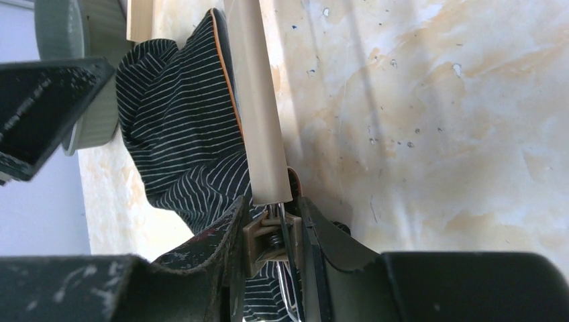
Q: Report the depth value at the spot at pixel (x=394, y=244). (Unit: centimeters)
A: 15.6 cm
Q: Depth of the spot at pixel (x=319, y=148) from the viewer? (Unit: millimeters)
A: 186 mm
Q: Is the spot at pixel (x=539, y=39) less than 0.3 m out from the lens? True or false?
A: True
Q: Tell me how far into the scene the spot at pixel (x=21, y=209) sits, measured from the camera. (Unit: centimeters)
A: 63.6 cm
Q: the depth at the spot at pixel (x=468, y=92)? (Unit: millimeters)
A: 126 mm
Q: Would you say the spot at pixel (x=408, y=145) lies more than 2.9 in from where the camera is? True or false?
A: True
